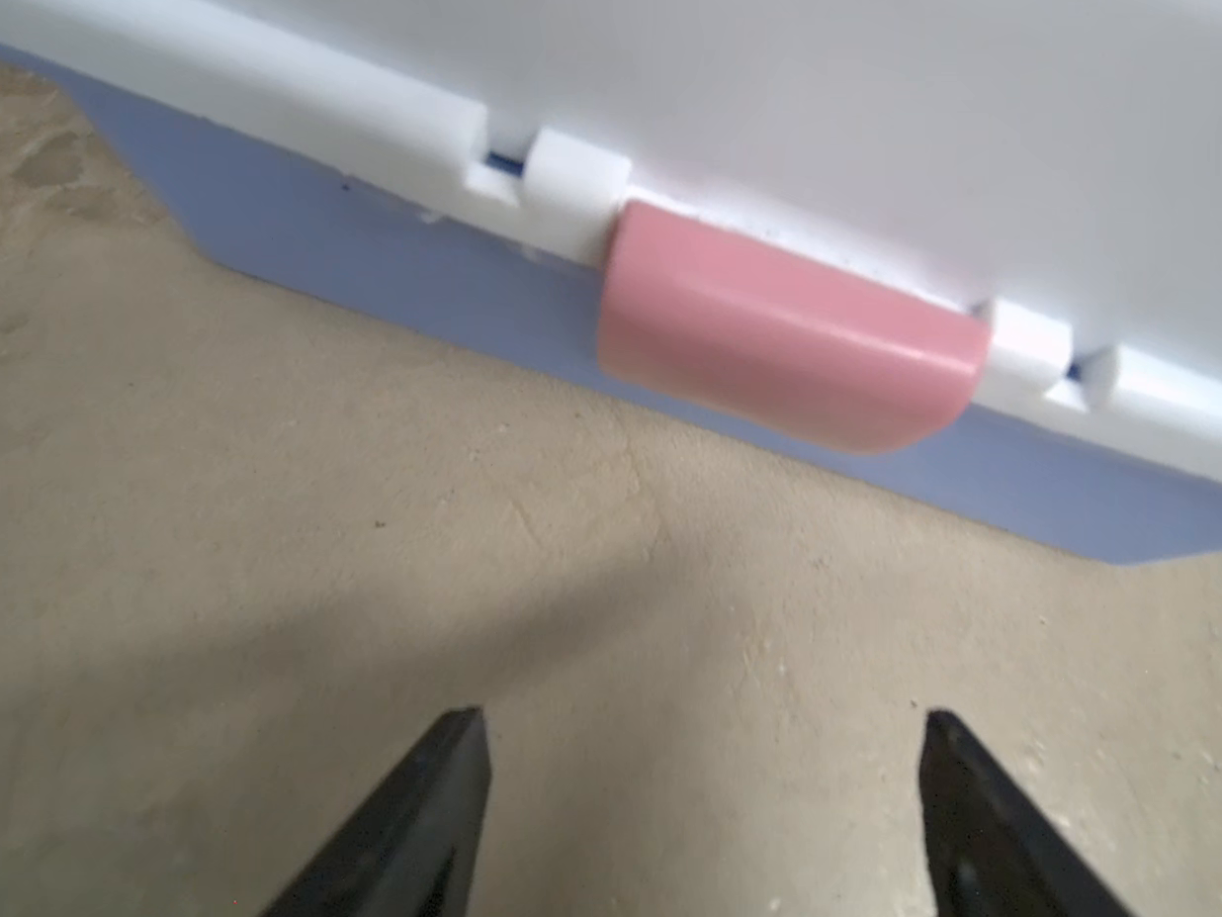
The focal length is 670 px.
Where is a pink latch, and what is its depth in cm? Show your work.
Position in the image: (788, 341)
Opposite edges: (603, 280), (968, 404)
Apparent size = √((968 − 603)² + (404 − 280)²) = 385 px
Actual size ≈ 4.7 cm
Depth = focal length × actual size ÷ apparent size = 670 × 4.7 ÷ 385 = 8.2 cm
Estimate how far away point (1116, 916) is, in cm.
6.0
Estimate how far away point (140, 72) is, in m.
0.081
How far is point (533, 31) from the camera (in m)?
0.072
